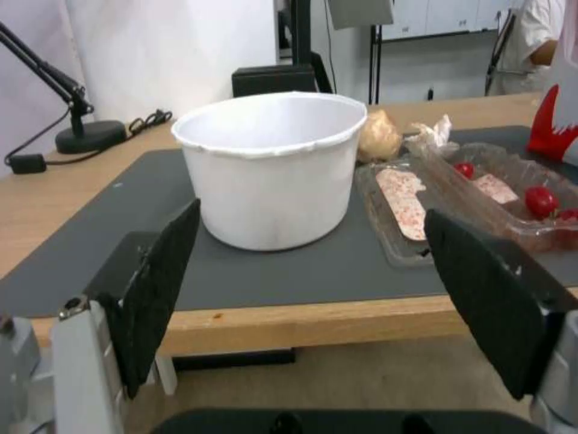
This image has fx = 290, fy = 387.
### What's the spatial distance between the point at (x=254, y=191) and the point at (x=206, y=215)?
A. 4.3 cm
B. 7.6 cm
B

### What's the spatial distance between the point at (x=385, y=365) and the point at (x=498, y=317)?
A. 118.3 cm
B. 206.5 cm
A

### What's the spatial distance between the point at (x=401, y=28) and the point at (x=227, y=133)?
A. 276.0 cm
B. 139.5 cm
A

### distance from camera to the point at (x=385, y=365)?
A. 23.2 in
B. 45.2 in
B

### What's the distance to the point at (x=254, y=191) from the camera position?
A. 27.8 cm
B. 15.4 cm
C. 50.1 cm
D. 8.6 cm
A

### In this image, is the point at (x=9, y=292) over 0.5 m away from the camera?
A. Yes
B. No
B

